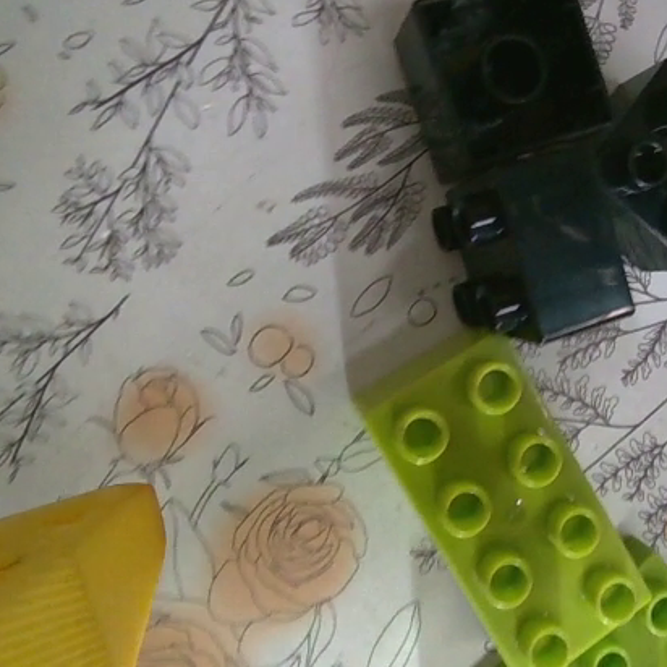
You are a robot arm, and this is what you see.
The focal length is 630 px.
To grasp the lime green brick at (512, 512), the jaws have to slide right.
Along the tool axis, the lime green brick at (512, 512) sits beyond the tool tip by 2 centimetres.
